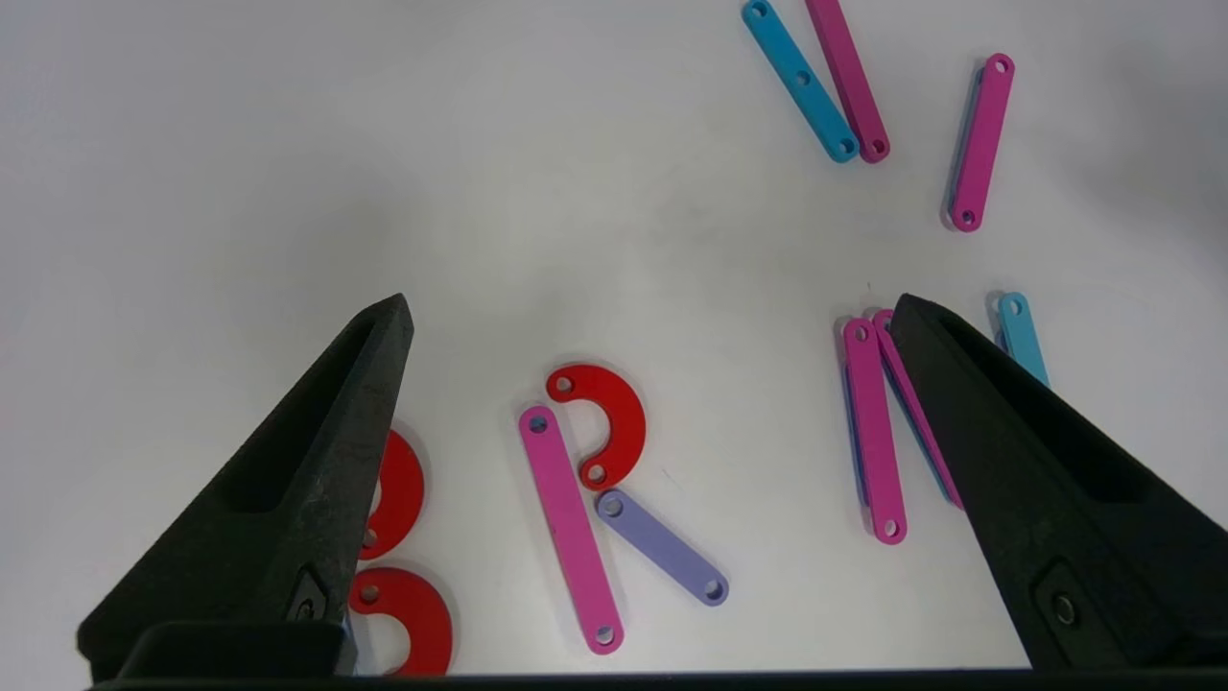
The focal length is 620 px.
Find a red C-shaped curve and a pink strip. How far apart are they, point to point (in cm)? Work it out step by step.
Red C-shaped curve: at (581, 382), depth ≈ 33.8 cm
Pink strip: at (564, 510), depth ≈ 32.1 cm
Offset across the image ≈ 6.6 cm
Depth offset = 33.8 - 32.1 = 1.7 cm
Total distance = √(offset across the image² + depth offset²) = √(6.6² + 1.7²) = 6.8 cm
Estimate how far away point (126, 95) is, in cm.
32.4
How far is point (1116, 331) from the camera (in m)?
0.410
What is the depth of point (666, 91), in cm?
38.0
